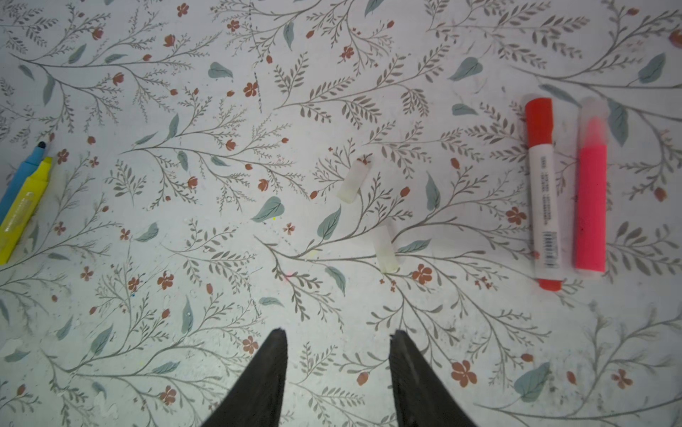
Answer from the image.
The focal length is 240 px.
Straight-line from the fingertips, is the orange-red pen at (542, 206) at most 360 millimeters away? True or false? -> True.
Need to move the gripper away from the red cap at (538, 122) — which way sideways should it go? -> left
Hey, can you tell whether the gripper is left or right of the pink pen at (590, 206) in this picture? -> left
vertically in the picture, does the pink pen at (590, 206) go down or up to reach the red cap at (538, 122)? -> up
